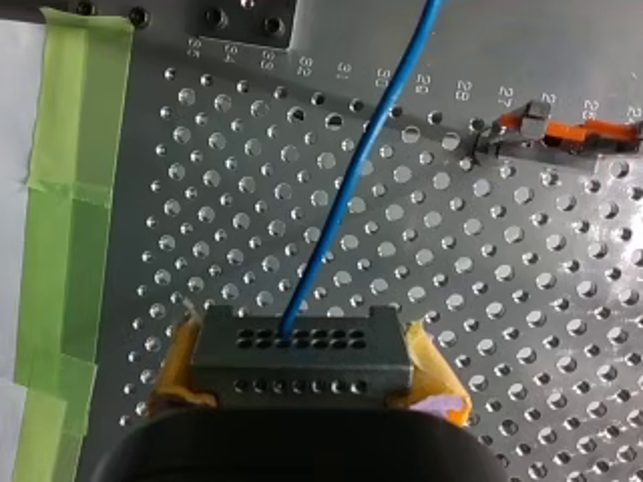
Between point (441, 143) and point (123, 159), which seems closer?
point (441, 143)

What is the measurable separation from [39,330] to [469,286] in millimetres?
247

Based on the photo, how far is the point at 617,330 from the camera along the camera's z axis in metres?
0.32

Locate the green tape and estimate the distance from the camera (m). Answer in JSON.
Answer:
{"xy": [69, 201], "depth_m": 0.338}

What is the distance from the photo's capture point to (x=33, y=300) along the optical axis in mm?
348

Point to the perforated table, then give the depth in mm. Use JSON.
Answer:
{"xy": [567, 302], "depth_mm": 313}

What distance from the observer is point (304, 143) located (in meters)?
0.32

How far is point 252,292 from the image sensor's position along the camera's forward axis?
0.33 meters

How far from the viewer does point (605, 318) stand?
1.022 feet

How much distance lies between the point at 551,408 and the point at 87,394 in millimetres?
261

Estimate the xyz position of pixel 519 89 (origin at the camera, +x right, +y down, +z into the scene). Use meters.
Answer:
(0.096, -0.074, 0.302)

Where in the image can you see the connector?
(302,348)

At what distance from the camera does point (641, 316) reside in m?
0.31

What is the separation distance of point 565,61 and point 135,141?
22.2 centimetres

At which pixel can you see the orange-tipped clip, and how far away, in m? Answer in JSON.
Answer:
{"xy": [583, 133], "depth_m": 0.150}

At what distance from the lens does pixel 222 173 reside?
0.33 m

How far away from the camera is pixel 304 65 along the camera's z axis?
1.027 ft

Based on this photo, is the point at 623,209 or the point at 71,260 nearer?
the point at 623,209

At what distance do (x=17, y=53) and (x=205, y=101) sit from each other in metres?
0.11

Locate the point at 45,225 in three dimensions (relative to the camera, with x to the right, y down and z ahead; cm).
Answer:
(-15.9, -0.9, 34.1)

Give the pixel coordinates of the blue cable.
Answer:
(350, 181)
